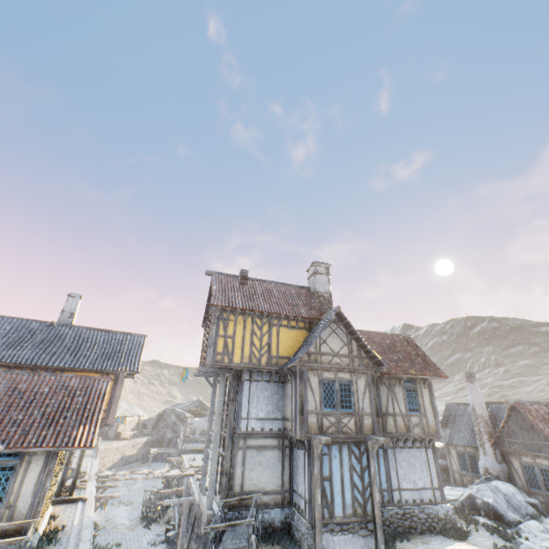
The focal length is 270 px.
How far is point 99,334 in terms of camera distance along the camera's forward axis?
789 inches

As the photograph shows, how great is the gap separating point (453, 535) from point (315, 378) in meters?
9.25

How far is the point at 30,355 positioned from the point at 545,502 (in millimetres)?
31664

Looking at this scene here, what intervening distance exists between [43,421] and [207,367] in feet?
23.7

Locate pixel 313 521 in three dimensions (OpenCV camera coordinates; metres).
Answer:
(1.53, 9.67, 10.73)

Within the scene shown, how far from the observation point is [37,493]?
1095 centimetres

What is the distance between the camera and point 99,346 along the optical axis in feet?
62.7

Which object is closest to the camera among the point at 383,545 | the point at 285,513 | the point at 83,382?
the point at 383,545

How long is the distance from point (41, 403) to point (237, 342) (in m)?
9.30

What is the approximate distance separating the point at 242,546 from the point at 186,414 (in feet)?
161

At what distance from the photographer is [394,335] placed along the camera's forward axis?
18922mm

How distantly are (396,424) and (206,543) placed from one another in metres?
10.3

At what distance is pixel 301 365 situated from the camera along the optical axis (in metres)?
13.3

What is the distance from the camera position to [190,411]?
57094mm

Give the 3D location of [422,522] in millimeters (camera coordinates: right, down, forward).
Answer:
(7096, 11909, 13164)

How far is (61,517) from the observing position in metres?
13.4

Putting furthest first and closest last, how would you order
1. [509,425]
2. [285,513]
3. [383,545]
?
1. [509,425]
2. [285,513]
3. [383,545]

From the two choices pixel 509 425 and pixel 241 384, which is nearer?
pixel 241 384

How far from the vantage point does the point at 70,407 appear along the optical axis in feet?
42.9

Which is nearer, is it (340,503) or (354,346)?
(340,503)

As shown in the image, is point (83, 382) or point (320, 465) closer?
point (320, 465)

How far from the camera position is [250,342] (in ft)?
48.3

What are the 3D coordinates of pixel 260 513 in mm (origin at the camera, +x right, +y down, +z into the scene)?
(-628, 10607, 12188)
